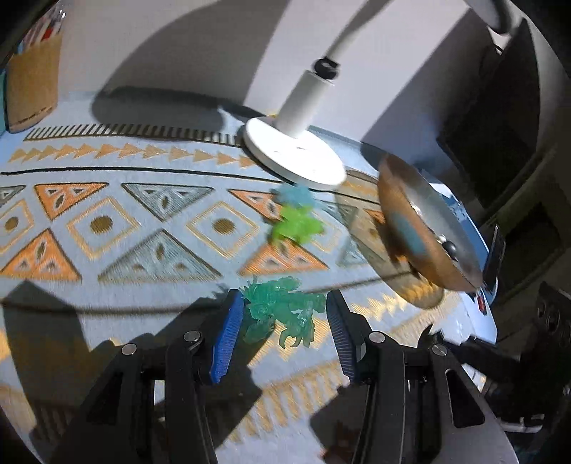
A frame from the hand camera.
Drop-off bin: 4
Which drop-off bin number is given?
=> The drop-off bin is number 4.
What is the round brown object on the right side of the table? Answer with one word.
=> Bowl
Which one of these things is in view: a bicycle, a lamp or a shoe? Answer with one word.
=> Lamp
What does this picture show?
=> A dark gripper holds a crumpled green item over a patterned table with a white lamp, a brown bowl and more crumpled pieces on it.
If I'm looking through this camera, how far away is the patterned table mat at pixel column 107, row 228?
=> 4.7 inches
